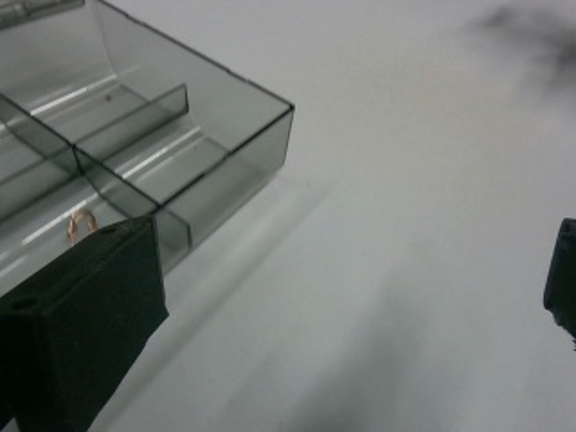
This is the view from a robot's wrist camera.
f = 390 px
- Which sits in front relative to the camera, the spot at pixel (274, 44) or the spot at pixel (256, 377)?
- the spot at pixel (256, 377)
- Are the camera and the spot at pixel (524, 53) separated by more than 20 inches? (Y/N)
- N
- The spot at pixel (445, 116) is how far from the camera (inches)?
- 9.9 inches
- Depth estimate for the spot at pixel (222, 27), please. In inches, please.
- 10.9 inches
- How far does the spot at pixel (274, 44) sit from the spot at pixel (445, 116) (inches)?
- 5.0 inches
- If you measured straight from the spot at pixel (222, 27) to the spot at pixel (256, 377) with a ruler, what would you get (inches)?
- 9.4 inches
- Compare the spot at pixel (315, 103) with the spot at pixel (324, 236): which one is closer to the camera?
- the spot at pixel (324, 236)
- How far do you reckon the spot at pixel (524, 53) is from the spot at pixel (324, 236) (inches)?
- 11.6 inches
